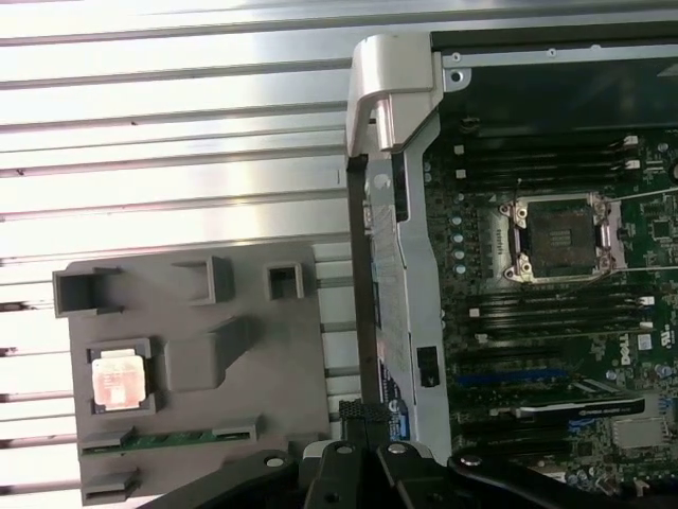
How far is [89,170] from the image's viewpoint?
374mm

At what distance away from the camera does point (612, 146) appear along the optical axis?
36.0cm

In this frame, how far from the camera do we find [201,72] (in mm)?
379

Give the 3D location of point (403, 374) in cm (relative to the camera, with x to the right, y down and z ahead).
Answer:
(3.6, 6.4, 23.2)

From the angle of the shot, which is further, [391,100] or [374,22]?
[374,22]

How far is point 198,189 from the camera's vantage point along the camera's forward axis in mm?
375

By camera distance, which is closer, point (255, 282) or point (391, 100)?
point (391, 100)

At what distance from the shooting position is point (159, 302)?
0.363m

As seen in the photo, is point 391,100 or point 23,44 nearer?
point 391,100

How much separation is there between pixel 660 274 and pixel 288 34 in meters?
0.395

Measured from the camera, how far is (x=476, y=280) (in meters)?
0.359

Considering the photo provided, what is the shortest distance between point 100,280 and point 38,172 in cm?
11.6

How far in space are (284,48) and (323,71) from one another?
0.137 feet

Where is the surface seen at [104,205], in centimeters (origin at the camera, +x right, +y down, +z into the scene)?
(-21.0, -4.9, 37.2)

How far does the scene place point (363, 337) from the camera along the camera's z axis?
35.8cm

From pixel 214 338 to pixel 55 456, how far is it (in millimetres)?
258

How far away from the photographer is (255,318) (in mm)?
366
